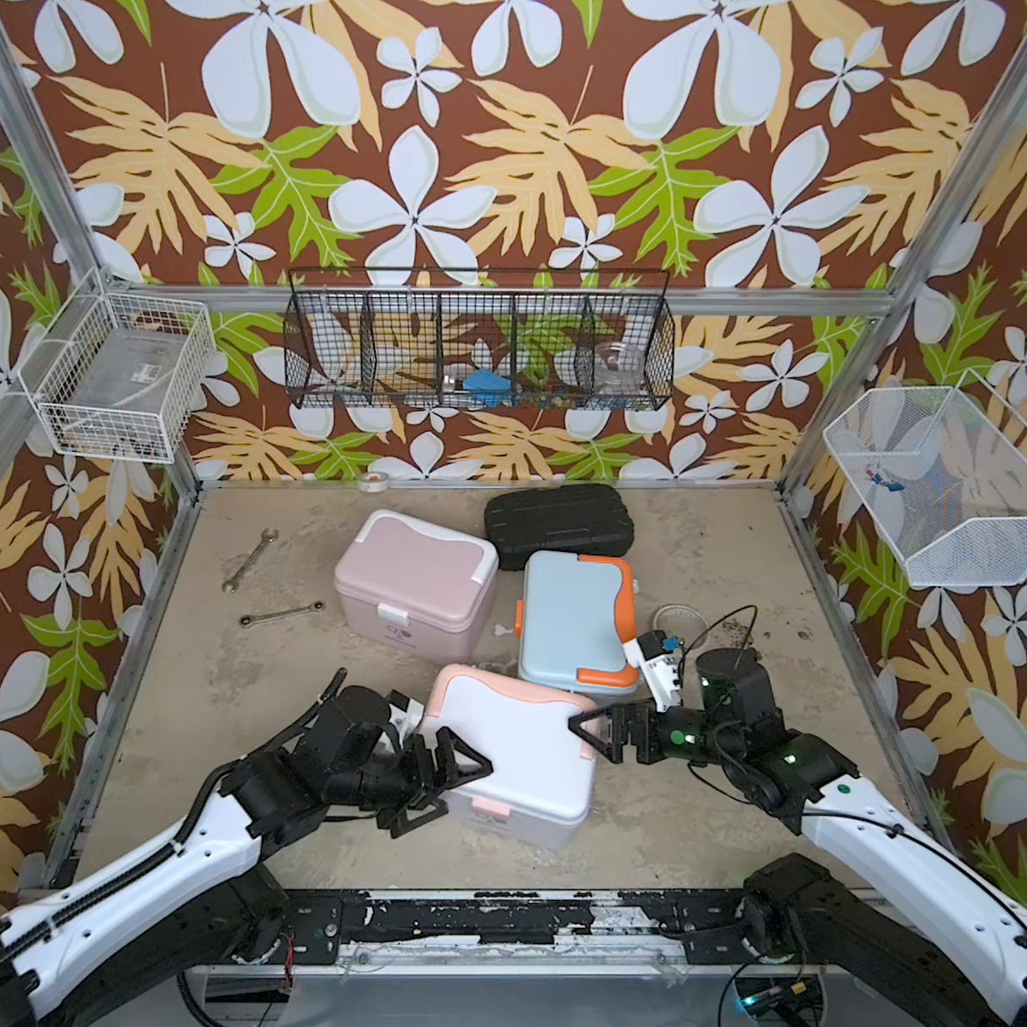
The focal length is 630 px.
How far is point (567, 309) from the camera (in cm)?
94.6
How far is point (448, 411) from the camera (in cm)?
115.4
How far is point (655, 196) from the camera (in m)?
0.848
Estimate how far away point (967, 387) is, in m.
0.825
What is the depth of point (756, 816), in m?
0.847
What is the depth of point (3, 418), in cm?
72.9
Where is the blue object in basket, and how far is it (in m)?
(489, 388), 0.960 m
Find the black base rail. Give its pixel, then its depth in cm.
(329, 925), 76.0 cm
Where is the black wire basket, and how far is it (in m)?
(604, 338), 0.989 m
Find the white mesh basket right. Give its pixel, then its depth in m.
(962, 486), 0.835 m
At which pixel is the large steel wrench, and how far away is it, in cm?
(228, 585), 108.5 cm
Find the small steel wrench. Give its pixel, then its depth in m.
(246, 622), 1.032 m
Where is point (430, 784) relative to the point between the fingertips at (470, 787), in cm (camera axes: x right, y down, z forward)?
-4.4, -3.6, -8.6
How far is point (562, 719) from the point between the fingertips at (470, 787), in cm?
13.8
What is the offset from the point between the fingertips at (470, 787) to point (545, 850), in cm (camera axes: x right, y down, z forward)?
10.0, 11.2, 7.8
